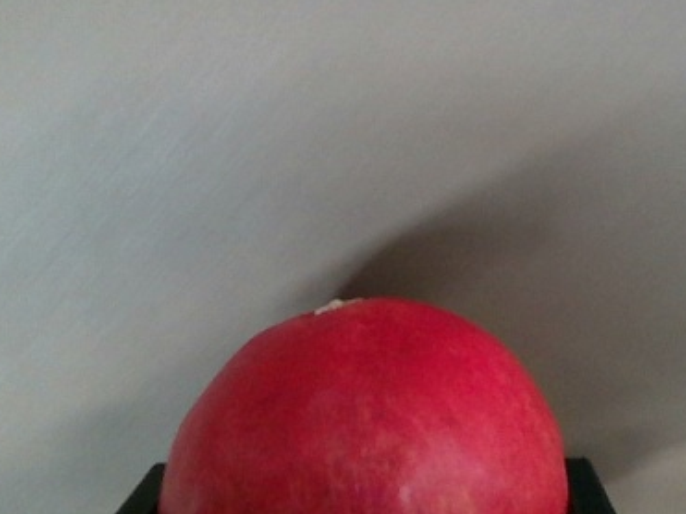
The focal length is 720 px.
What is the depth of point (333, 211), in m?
0.160
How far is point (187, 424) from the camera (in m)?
0.123
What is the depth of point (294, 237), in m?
0.163
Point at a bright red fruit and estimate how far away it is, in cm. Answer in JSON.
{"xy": [365, 490], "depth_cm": 10.2}
